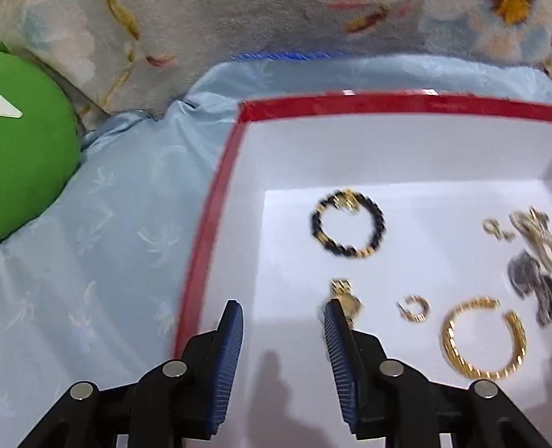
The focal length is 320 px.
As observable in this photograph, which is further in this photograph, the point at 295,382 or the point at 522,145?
the point at 522,145

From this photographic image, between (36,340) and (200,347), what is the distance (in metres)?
0.216

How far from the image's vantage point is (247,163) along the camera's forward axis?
0.226 metres

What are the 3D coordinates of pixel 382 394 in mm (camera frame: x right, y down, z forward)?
(27, 44, 71)

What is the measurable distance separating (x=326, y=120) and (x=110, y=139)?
13.28 inches

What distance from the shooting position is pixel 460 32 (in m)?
0.298

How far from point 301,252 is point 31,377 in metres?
0.241

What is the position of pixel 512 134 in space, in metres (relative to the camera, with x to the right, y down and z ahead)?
(0.207, -0.079, 0.217)

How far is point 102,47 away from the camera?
1.071ft

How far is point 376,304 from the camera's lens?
0.195 metres

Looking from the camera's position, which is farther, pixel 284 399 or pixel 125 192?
pixel 125 192

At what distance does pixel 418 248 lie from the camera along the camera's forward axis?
0.221 meters

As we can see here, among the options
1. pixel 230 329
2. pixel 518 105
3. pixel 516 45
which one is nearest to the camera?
pixel 230 329

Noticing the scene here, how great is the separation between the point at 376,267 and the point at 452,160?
0.124 m

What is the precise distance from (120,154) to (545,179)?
0.481 metres

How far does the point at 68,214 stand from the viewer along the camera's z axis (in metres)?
0.292

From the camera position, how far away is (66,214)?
29.2cm

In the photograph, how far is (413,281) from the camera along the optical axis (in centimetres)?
20.3

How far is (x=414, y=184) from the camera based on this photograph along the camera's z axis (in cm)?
26.7

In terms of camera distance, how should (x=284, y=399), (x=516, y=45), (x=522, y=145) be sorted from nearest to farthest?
1. (x=284, y=399)
2. (x=522, y=145)
3. (x=516, y=45)

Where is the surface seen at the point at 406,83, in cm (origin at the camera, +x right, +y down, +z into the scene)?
(14.6, -15.8, 31.2)

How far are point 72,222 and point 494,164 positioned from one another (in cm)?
41.7

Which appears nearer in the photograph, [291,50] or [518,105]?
[518,105]
